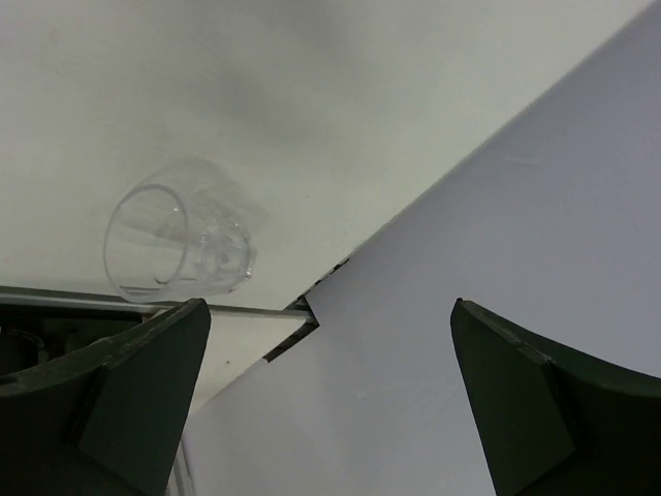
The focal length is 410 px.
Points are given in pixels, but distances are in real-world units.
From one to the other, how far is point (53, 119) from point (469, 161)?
33.0cm

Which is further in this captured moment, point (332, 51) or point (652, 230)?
point (652, 230)

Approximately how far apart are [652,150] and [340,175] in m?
0.242

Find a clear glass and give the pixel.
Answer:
(178, 245)

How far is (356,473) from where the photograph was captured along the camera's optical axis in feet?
1.359

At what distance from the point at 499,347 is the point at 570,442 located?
0.105 ft

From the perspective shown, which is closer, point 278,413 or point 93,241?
point 93,241

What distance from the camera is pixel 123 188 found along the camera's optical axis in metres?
0.219

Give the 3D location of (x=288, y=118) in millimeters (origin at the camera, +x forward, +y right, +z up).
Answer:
(224, -21, 71)

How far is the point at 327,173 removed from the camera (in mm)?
275

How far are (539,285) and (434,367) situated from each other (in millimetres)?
121

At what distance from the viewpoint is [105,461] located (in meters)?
0.082

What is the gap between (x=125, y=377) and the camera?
90mm

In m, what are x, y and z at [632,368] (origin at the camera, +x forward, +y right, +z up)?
(0.294, 0.224, -0.089)

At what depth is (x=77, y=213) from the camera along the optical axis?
0.723 ft

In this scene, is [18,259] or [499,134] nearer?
[18,259]

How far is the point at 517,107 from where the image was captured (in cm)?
29.9

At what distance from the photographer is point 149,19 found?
0.158 metres
